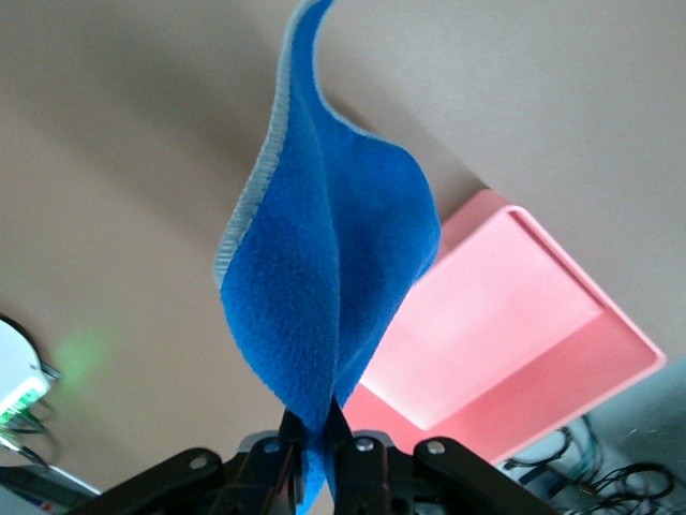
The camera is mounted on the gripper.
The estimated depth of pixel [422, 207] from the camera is 10.1 inches.
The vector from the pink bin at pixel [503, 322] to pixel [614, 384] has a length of 5.2 inches.
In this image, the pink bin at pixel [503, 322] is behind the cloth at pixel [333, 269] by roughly 14.6 inches.
